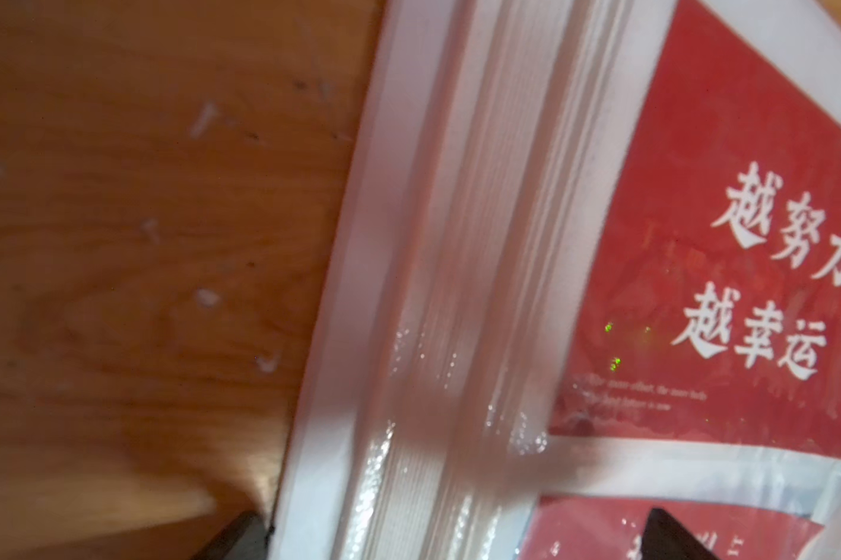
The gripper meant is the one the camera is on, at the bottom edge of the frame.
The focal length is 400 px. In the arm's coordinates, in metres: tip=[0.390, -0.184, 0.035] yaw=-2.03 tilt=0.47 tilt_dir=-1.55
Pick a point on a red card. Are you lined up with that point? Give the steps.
Red card: pixel (774, 238)
Going straight down, the gripper lands at: (433, 512)
Error right in the picture ≈ 0.096 m
Error up in the picture ≈ 0.062 m
Picture right, in the arm's axes = (cos(yaw), sin(yaw)) = (cos(-2.03), sin(-2.03)) = (-0.443, -0.896)
Picture up, in the arm's axes = (-sin(yaw), cos(yaw)) = (0.896, -0.443)
Move = error right · picture right + error up · picture up = 0.096 · (-0.443, -0.896) + 0.062 · (0.896, -0.443) = (0.013, -0.113) m
Target = tip + move = (0.390, -0.184) + (0.013, -0.113) = (0.403, -0.297) m
Length of the move = √(0.013² + (-0.113)²) = 0.114 m
Lined up (within 0.02 m)? 0.114 ≥ 0.02, so no
